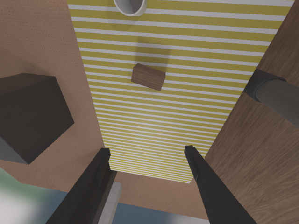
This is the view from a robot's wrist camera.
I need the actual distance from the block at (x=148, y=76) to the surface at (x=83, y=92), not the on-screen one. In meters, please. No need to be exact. About 1.42 meters.
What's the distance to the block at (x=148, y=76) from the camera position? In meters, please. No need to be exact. About 0.35 meters.
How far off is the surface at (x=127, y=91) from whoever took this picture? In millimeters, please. About 459 millimeters.
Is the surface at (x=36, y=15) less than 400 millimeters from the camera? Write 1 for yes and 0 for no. 0
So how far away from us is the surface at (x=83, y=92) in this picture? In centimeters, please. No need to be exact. About 146 centimeters.
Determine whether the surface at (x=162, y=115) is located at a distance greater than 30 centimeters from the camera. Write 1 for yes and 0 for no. 1
